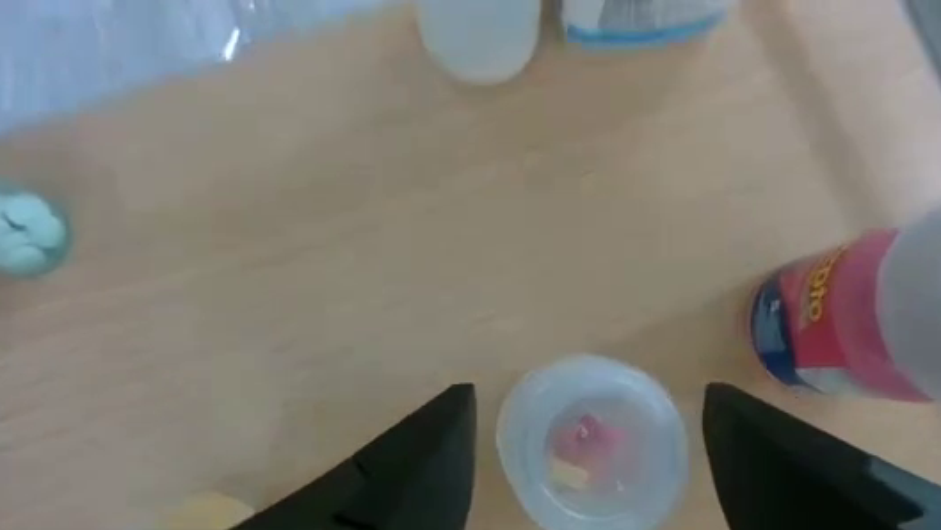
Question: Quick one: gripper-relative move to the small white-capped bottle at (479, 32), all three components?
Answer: Travel 2.8 cm left, 7.1 cm up and 5.9 cm forward.

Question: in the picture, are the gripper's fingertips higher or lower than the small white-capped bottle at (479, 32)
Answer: In the picture, the gripper's fingertips appear lower than the small white-capped bottle at (479, 32).

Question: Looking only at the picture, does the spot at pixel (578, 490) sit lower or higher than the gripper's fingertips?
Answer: The spot at pixel (578, 490) is lower in the picture.

